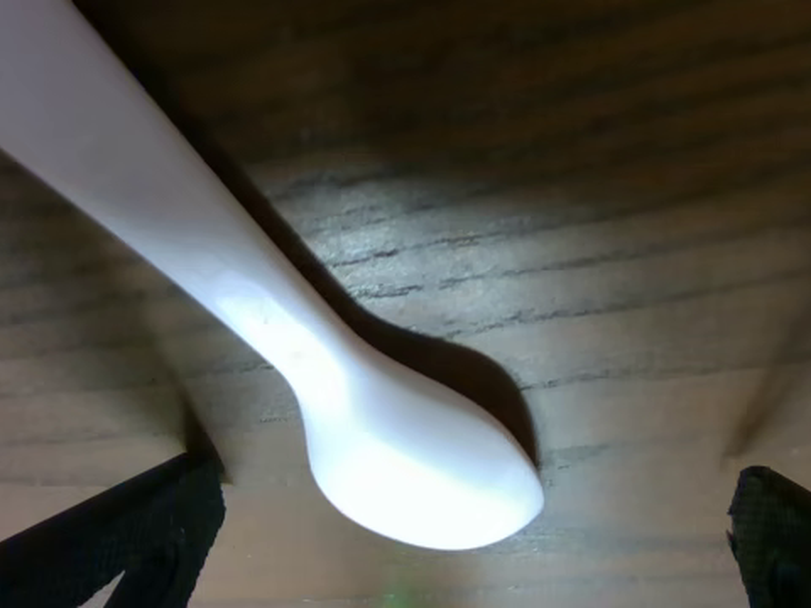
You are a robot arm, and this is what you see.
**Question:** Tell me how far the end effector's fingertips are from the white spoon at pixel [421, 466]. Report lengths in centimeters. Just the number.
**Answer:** 1.4

